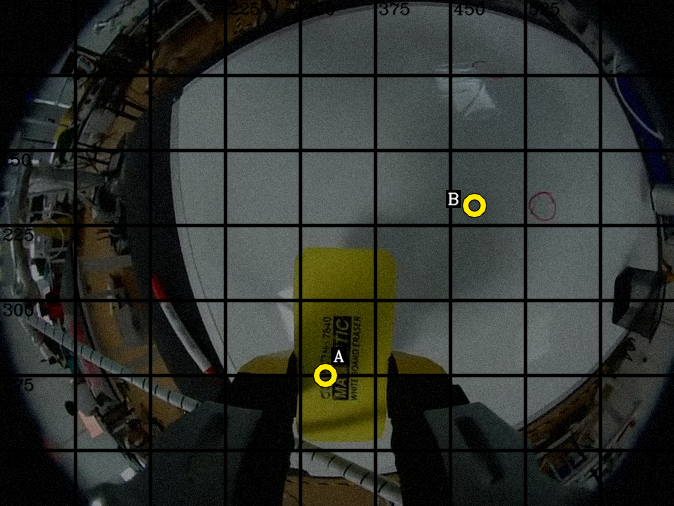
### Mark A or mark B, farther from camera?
Mark B is the more distant one.

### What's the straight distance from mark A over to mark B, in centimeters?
My estimate is 16.0cm.

